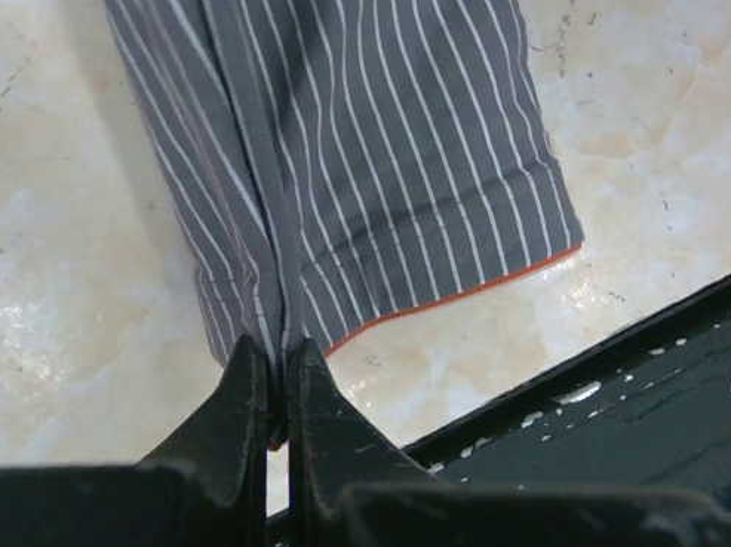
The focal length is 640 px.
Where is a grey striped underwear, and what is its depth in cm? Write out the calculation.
Pixel: (321, 30)
Edge pixels: (156, 146), (525, 41)
Size in pixels = sqrt((525 - 156)**2 + (146 - 41)**2) = 384 px
Actual size ~ 11.2 cm
Distance = focal length * actual size / size in pixels = 640 * 11.2 / 384 = 18.7 cm
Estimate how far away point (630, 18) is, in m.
0.19
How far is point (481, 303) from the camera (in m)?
0.20
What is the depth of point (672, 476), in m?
0.21
